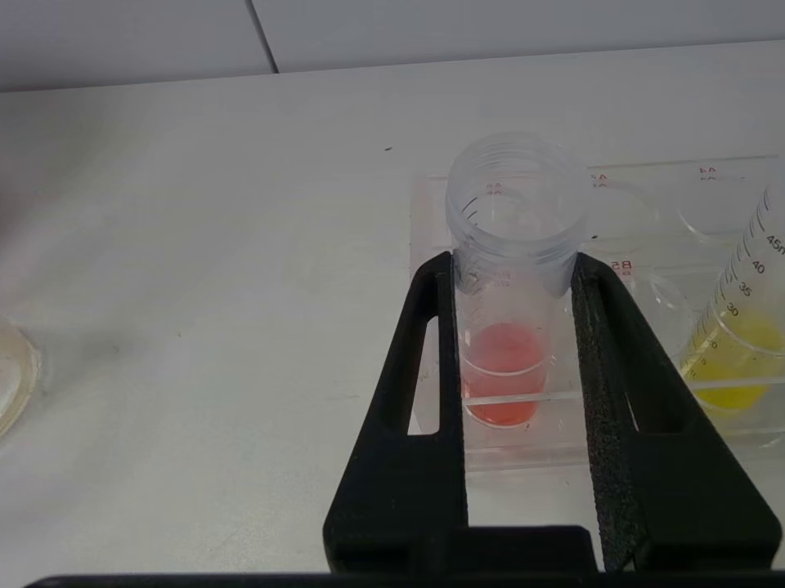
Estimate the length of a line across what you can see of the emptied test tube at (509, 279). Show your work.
Real size ≈ 2.7 cm
Edge pixels: (454, 272), (567, 287)
Size in the image = sqrt((567 - 454)^2 + (287 - 272)^2) = 114 px
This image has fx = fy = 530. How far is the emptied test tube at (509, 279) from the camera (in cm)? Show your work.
Depth = focal length * real size / size in the image = 530 * 2.7 / 114 = 12.6 cm
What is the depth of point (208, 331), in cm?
23.8
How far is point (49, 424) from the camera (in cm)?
21.6
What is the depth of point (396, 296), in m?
0.244
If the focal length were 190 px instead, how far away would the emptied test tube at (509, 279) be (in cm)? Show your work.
Depth = focal length * real size / size in the image = 190 * 2.7 / 114 = 4.5 cm
